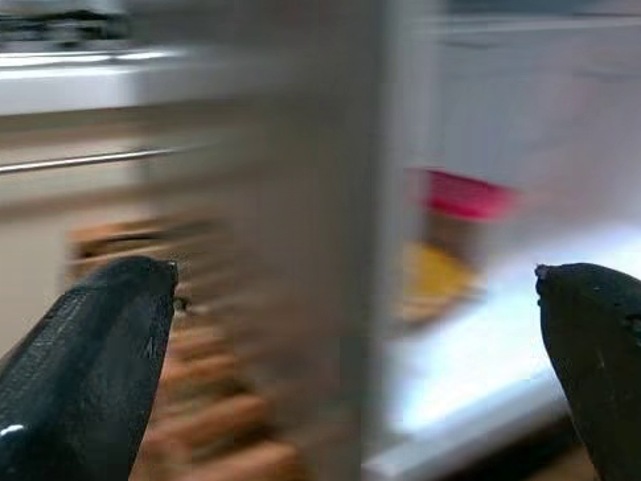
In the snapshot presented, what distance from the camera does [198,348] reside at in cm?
39.4

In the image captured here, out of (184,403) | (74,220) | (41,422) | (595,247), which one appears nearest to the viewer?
(41,422)

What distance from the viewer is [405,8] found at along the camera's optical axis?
0.156 meters

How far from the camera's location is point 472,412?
26.7 centimetres

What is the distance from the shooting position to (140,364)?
81 mm

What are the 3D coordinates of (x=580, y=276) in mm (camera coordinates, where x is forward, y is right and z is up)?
(88, 43, -6)

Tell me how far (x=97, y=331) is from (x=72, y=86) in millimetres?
538

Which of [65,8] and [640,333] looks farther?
[65,8]

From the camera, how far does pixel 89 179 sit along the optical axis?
57.1 centimetres

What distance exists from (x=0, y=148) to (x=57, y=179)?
0.059m

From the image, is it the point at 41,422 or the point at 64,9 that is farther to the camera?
the point at 64,9

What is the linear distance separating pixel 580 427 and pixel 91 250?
545 millimetres

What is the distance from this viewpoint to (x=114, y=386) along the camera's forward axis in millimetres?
71

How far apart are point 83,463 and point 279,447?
270 millimetres

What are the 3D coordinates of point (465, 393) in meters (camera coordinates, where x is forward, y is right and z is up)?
(0.275, 0.074, -0.078)

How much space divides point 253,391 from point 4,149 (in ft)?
1.223

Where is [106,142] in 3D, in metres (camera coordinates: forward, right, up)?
(0.571, -0.232, 0.106)

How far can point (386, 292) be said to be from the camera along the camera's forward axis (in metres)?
0.205

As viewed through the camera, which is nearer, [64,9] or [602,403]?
[602,403]

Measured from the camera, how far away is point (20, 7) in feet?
2.786

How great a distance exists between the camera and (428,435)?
0.254 metres

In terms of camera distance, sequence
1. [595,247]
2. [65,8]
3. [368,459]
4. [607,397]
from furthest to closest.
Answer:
[65,8], [595,247], [368,459], [607,397]

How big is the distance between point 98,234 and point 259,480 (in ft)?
1.207
